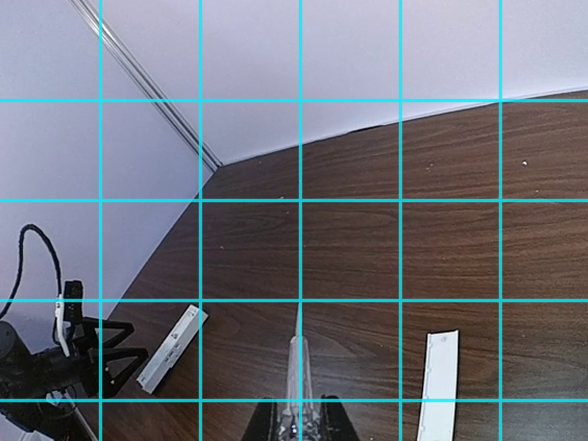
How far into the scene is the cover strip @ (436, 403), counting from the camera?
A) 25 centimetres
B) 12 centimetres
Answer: A) 25 centimetres
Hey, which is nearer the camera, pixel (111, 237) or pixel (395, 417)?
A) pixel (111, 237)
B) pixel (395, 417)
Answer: B) pixel (395, 417)
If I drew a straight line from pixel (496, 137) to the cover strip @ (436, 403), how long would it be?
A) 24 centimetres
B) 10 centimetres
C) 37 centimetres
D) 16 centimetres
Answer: C) 37 centimetres
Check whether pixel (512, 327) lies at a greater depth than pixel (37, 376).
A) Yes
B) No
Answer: B) No
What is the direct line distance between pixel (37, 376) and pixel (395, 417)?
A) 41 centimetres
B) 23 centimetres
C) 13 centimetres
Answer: A) 41 centimetres
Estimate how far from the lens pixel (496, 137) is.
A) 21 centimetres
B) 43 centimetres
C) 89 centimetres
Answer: B) 43 centimetres
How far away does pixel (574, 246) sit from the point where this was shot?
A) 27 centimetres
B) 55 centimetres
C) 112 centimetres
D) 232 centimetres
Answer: A) 27 centimetres
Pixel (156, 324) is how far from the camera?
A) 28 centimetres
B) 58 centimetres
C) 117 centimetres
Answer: B) 58 centimetres
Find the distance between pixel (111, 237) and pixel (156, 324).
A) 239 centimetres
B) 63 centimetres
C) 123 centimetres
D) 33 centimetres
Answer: D) 33 centimetres
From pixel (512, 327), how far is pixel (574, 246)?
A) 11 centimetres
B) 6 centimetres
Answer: A) 11 centimetres
